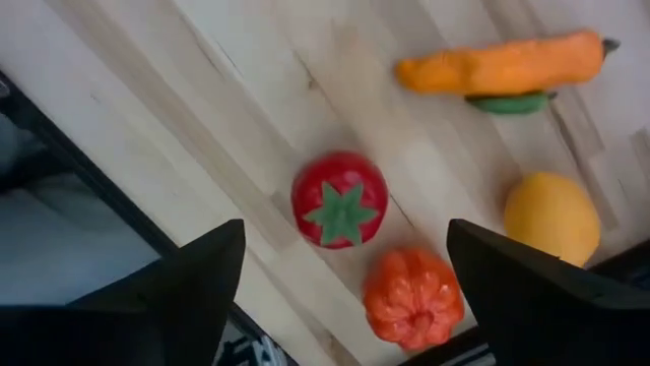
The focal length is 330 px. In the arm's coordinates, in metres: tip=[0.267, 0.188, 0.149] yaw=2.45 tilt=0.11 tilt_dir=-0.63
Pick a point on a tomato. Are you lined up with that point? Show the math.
Tomato: pixel (340, 199)
Spot straight below the gripper: (360, 133)
Gap right in the picture ≈ -0.010 m
Gap up in the picture ≈ -0.027 m
Picture right, in the arm's axes = (cos(yaw), sin(yaw)) = (cos(2.45), sin(2.45)) = (-0.770, 0.638)
Picture up, in the arm's axes = (-sin(yaw), cos(yaw)) = (-0.638, -0.770)
Move = gap right × picture right + gap up × picture up = -0.010 × (-0.770, 0.638) + (-0.027) × (-0.638, -0.770) = (0.025, 0.014) m
Target = tip + move = (0.267, 0.188) + (0.025, 0.014) = (0.292, 0.202) m
Distance to move = √(0.025² + 0.014²) = 0.029 m
Lined up (within 0.02 m)? 0.029 ≥ 0.02, so no
